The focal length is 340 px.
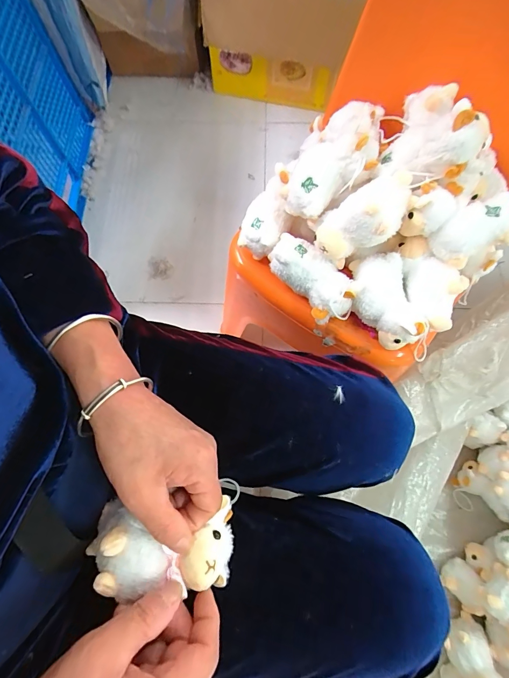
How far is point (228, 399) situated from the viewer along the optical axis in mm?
326

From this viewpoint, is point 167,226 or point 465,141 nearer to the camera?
point 465,141

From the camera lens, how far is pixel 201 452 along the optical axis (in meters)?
0.250

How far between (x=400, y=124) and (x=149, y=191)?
2.499ft

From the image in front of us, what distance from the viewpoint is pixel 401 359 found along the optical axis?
463 millimetres

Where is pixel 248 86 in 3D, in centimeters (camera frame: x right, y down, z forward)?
(-1.7, -75.3, 101.2)

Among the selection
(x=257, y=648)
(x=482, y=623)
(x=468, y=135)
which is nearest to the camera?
(x=257, y=648)

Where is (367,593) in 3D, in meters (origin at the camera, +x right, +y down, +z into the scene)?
(0.081, 0.183, 0.244)

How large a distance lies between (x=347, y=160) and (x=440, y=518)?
2.262 feet

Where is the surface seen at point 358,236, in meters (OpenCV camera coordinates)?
(0.122, -0.121, 0.398)

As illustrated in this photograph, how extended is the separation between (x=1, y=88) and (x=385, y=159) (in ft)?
2.437

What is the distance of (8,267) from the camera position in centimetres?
26.7

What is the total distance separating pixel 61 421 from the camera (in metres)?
0.258

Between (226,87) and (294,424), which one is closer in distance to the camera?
(294,424)

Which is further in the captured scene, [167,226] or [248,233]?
[167,226]

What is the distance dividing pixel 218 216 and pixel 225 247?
152 mm

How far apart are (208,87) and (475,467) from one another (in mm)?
1211

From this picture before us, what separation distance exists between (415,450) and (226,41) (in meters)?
1.193

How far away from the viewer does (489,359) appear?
1.752ft

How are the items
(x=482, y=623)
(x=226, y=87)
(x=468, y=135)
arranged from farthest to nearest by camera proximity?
(x=226, y=87), (x=482, y=623), (x=468, y=135)

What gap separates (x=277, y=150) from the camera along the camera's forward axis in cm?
101.6

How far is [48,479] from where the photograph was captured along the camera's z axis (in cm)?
25.1

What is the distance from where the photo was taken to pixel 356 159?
398mm
